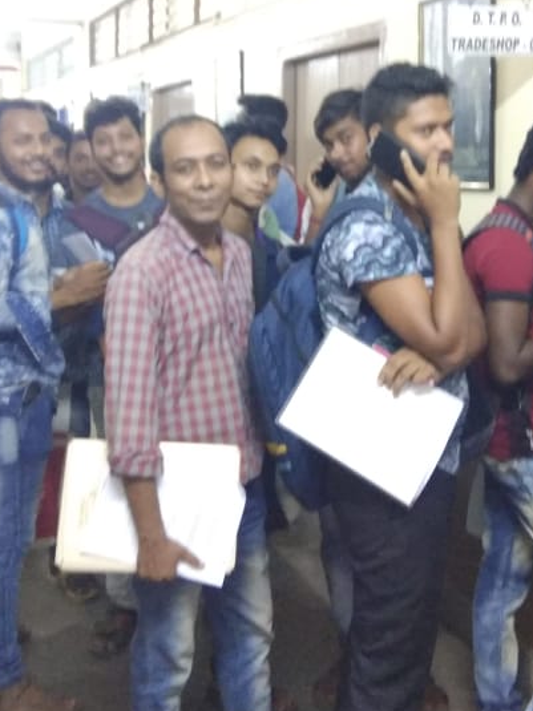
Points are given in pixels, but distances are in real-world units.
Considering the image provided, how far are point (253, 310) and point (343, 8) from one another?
2412 mm

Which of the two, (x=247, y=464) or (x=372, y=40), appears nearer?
(x=247, y=464)

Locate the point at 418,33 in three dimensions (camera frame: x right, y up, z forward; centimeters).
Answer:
(55, 117, 350)

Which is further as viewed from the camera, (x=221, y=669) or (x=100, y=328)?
(x=100, y=328)

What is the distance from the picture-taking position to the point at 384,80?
1793 mm

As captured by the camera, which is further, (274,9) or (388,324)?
(274,9)

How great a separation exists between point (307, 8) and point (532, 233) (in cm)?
269

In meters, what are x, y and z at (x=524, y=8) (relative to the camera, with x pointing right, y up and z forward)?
(0.76, 1.02, 2.83)

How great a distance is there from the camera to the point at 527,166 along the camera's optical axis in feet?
7.49

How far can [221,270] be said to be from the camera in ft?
6.87

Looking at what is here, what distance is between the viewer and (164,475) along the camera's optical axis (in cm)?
199

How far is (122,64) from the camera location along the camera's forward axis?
8153mm

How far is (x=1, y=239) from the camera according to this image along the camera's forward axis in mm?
2419

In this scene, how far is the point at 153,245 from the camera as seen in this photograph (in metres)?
1.96

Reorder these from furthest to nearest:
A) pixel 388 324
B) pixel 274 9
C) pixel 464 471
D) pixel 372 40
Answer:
pixel 274 9
pixel 372 40
pixel 464 471
pixel 388 324

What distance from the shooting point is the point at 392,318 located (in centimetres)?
174

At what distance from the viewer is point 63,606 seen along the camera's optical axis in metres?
3.43

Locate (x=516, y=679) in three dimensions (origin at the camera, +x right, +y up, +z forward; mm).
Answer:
(640, -818, 2647)

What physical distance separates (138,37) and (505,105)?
5317 mm

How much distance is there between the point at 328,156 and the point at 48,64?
392 inches

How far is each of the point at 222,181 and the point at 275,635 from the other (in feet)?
5.77

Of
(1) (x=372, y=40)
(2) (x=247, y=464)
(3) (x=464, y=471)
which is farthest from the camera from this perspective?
(1) (x=372, y=40)

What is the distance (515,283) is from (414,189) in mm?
468
